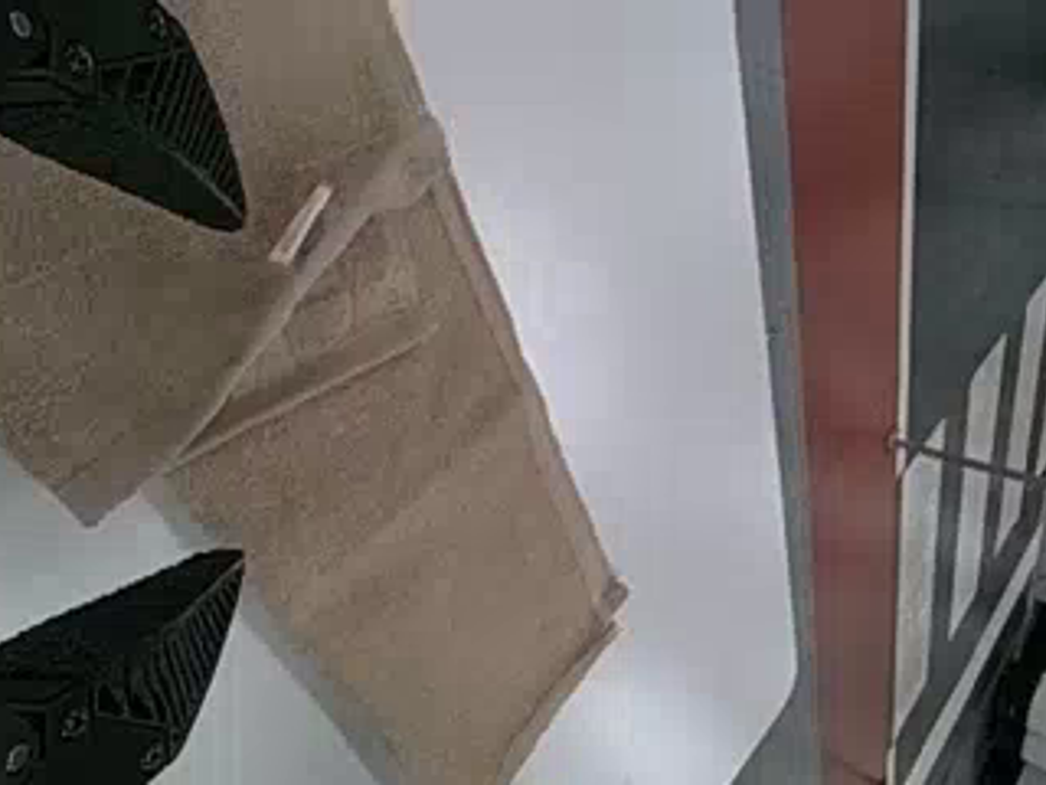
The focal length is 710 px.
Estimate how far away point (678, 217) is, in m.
0.428
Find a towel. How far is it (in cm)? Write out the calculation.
Pixel: (289, 374)
Endpoints: (62, 503), (508, 323)
Size in pixels = sqrt((508 - 62)^2 + (503 - 323)^2) = 481 px
Physical size: about 19.4 cm
Depth = focal length * physical size / size in pixels = 710 * 19.4 / 481 = 28.6 cm
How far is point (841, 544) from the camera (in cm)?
294.5
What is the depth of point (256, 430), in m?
0.270
